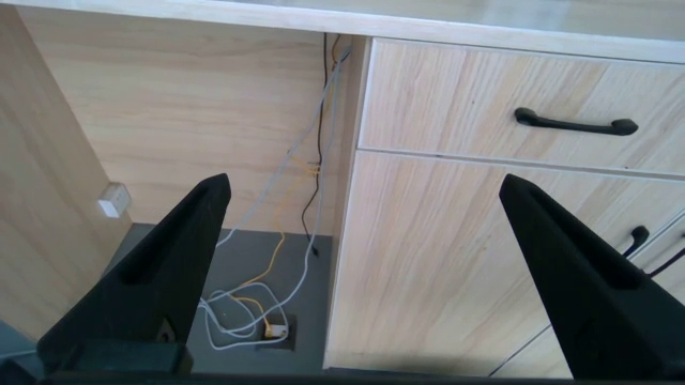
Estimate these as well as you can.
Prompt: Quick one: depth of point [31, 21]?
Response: about 72.6 centimetres

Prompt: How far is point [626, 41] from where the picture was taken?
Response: about 30.7 centimetres

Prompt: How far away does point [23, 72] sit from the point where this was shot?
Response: about 71.1 centimetres

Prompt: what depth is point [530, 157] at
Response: about 39.9 centimetres

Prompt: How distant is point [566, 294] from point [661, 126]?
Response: about 40.3 centimetres

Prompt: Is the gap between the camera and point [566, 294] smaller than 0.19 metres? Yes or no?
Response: yes

